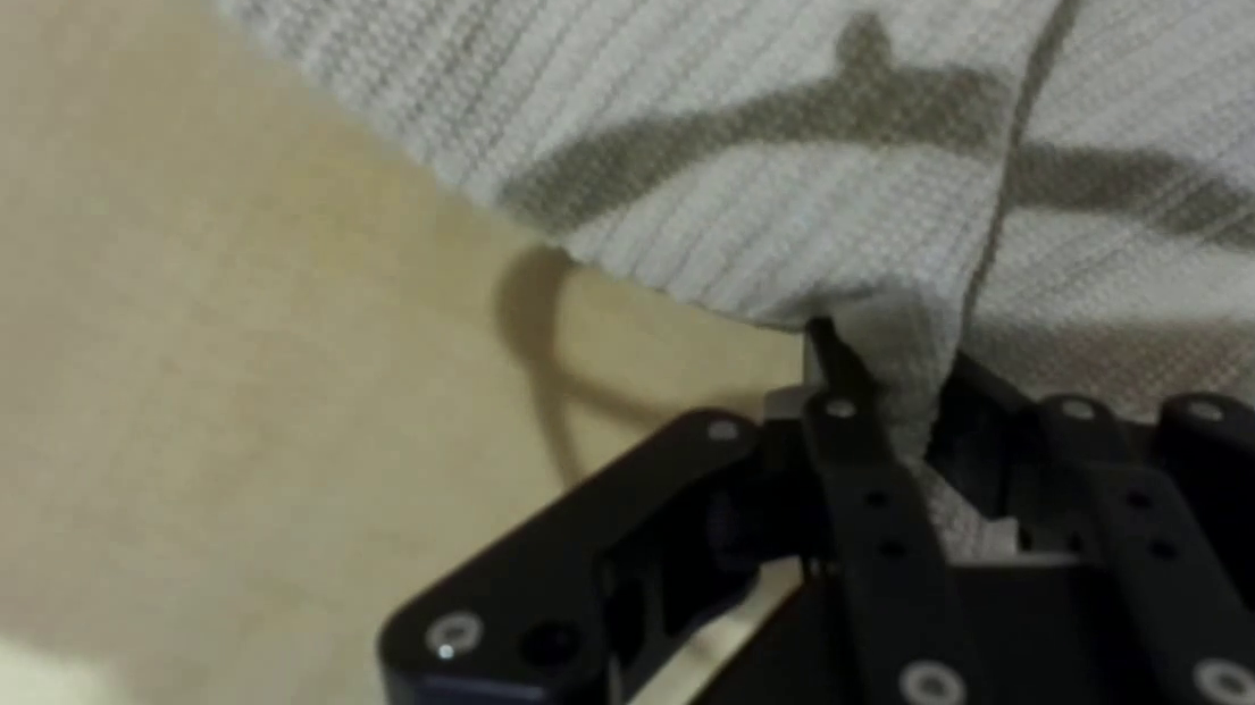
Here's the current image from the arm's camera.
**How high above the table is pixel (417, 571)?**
Approx. 0.0 inches

